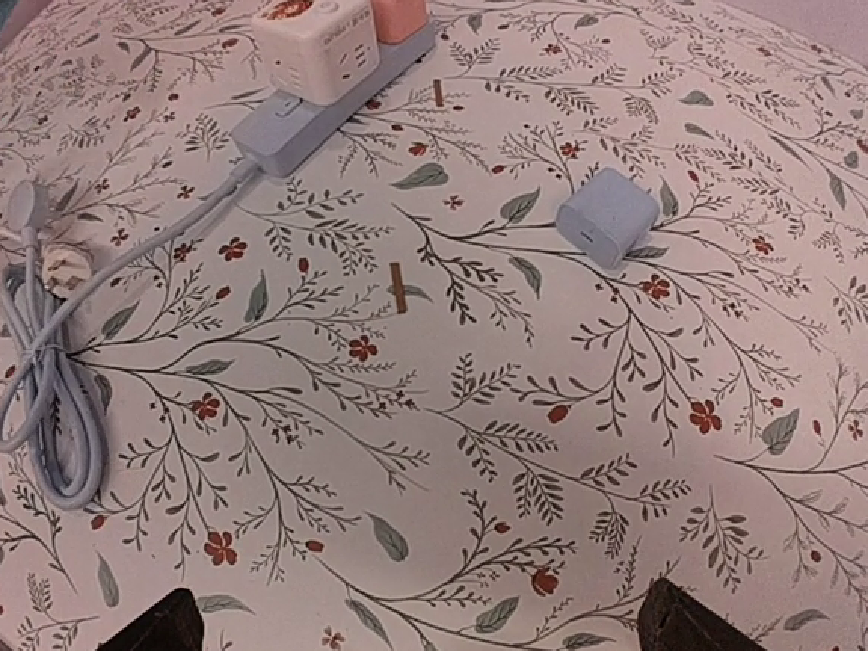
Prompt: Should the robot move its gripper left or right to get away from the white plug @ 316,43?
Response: right

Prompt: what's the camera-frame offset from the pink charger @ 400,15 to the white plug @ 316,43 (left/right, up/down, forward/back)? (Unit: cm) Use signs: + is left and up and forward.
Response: [4.5, -5.4, -4.7]

